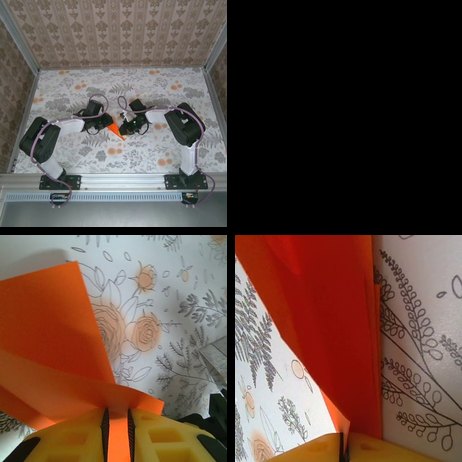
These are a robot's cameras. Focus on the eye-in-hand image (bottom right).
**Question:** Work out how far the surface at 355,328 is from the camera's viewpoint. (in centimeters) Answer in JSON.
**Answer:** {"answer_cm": 7.2}

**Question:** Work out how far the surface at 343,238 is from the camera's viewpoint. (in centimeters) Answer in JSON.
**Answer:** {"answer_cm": 6.6}

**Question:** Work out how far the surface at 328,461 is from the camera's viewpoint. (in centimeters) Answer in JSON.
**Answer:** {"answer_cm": 7.1}

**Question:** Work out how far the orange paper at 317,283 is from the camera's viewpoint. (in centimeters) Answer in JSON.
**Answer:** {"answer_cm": 7.2}

